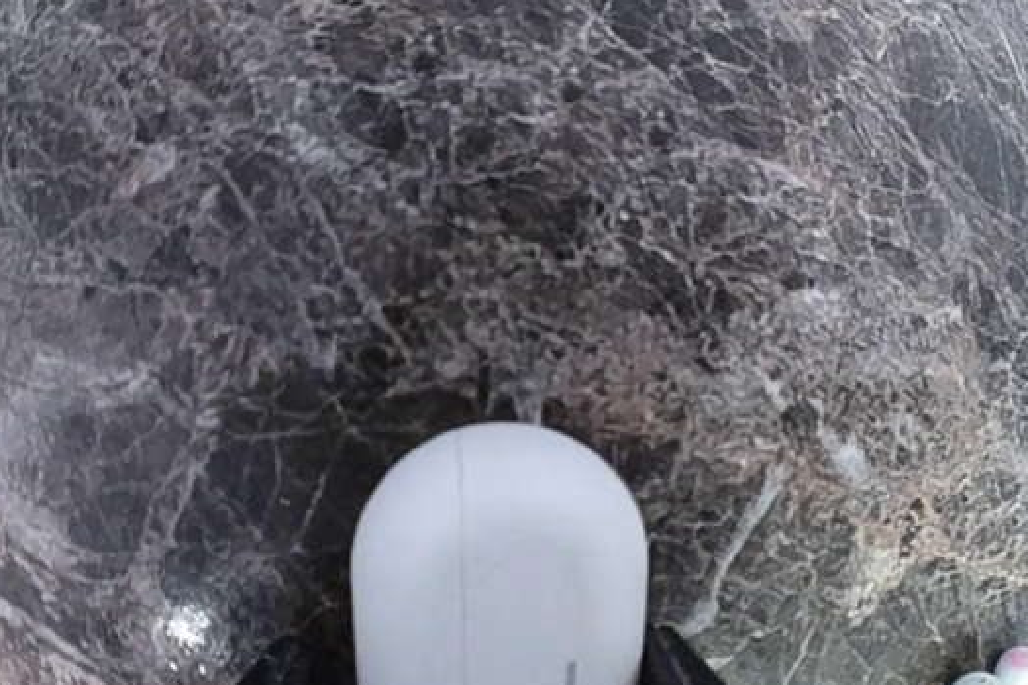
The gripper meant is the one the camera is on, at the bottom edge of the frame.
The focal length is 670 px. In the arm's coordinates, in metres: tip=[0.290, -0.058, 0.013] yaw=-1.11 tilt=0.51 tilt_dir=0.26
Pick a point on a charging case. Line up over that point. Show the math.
Charging case: pixel (503, 546)
Where the gripper would land: (479, 666)
Gap right in the image ≈ 0.002 m
Gap up in the image ≈ 0.024 m
Image right, in the arm's axes = (cos(yaw), sin(yaw)) = (cos(-1.11), sin(-1.11)) = (0.445, -0.896)
Image up, in the arm's axes = (-sin(yaw), cos(yaw)) = (0.896, 0.445)
Move = gap right · image right + gap up · image up = 0.002 · (0.445, -0.896) + 0.024 · (0.896, 0.445) = (0.022, 0.009) m
Goal = tip + move = (0.290, -0.058) + (0.022, 0.009) = (0.312, -0.049) m
Length of the move = √(0.022² + 0.009²) = 0.024 m
Lined up to begin with (within 0.02 m)? 0.024 ≥ 0.02, so no
